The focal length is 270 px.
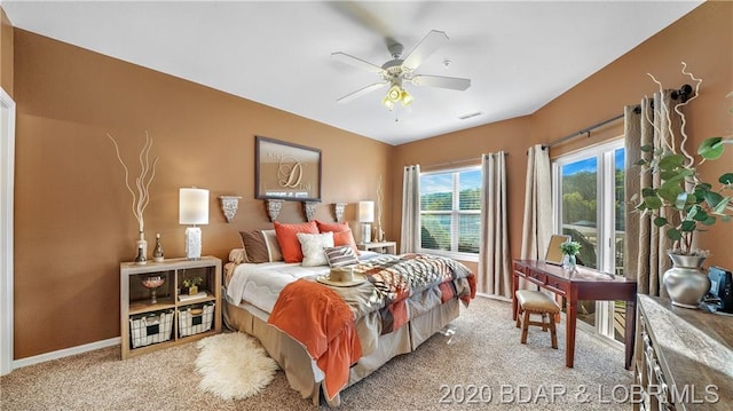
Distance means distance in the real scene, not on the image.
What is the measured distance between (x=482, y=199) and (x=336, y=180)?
235 centimetres

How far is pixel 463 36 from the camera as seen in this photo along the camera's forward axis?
2156mm

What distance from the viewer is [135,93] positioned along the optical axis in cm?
265

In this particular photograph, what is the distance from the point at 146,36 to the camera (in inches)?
87.7

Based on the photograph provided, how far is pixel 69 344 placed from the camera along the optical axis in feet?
7.62

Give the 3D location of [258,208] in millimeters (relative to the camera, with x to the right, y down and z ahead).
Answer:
(-1408, 45, 3533)

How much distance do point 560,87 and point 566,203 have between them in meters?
1.38

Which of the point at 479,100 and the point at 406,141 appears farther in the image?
the point at 406,141

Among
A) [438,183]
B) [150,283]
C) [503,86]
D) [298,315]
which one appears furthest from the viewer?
[438,183]

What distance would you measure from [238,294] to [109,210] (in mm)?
1415

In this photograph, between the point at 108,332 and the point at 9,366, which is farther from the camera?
the point at 108,332

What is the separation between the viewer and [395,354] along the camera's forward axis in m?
2.31

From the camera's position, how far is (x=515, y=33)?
2.12 meters

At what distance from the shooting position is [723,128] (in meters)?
1.73

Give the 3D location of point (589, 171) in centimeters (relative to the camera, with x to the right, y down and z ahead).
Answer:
(250, -39, 305)

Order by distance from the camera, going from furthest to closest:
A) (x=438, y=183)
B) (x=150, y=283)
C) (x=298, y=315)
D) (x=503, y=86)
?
(x=438, y=183) → (x=503, y=86) → (x=150, y=283) → (x=298, y=315)

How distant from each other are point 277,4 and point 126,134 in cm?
198

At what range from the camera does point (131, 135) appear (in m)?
2.64

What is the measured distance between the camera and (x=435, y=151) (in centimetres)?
494

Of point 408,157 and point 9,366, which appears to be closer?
point 9,366

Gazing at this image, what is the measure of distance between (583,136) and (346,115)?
2890 mm

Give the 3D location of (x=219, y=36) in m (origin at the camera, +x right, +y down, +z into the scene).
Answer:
(-1.20, -1.38, 2.21)

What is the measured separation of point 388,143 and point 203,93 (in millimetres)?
3327
